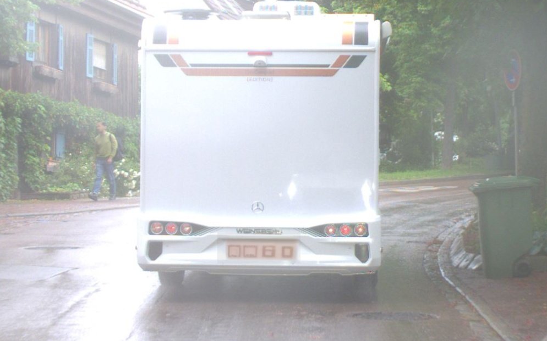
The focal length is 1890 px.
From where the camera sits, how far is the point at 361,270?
16.8 meters

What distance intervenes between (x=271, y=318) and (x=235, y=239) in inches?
30.5

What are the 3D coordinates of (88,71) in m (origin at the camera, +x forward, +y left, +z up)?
(48.82, 4.79, 2.55)

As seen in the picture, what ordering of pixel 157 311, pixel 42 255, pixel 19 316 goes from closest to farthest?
pixel 19 316, pixel 157 311, pixel 42 255

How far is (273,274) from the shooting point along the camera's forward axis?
1690 cm

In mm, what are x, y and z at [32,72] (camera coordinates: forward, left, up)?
(44836, 5734, 2330)

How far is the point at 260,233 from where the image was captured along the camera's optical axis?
16.9 meters

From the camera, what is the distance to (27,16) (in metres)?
36.8

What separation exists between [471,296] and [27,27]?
67.7 feet

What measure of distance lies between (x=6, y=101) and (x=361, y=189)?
87.5 ft

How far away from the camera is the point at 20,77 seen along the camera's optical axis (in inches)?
1732

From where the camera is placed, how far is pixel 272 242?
1691 cm

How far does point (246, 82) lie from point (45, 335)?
145 inches

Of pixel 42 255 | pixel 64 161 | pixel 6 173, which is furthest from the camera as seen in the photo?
pixel 64 161

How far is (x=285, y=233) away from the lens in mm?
16876

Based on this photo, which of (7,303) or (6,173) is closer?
(7,303)

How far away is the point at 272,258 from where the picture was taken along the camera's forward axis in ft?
55.2

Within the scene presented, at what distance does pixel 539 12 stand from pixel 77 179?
2430cm

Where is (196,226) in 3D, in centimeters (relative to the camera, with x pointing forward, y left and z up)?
(1685, 69, -50)

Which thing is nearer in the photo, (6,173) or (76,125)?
(6,173)

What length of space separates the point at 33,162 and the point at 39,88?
180cm

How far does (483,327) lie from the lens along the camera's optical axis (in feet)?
49.5

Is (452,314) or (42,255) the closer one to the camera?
(452,314)
